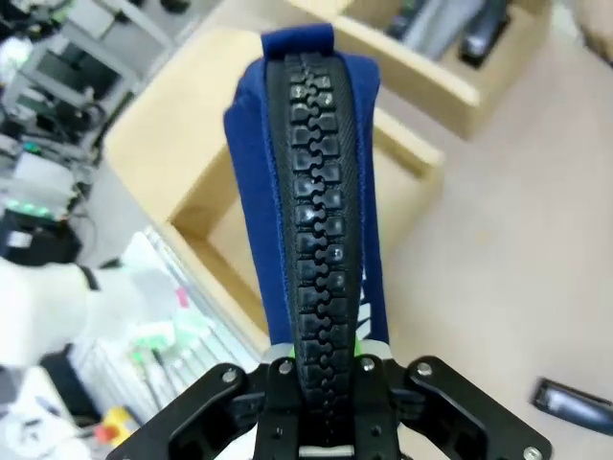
Is it the surface at 184,138 or the surface at 109,84 that's closer to the camera?
[a] the surface at 109,84
[b] the surface at 184,138
[b]
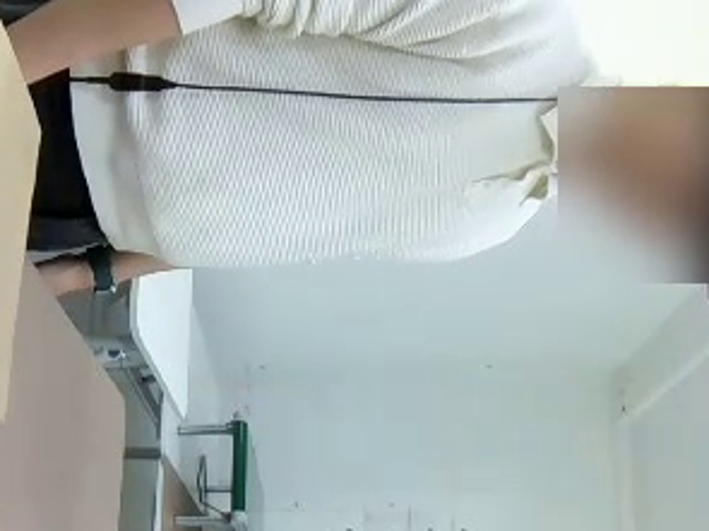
Is it the surface at 44,94 or the surface at 662,397 that's closer to the camera?
[a] the surface at 44,94
[b] the surface at 662,397
[a]
